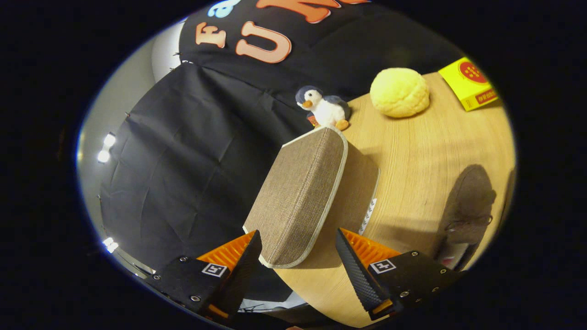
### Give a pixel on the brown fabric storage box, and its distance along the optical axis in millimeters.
355,181, 257 mm

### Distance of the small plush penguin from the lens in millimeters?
478 mm.

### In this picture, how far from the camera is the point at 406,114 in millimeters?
277 mm, roughly.

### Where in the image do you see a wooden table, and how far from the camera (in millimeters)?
412,151, 258 mm

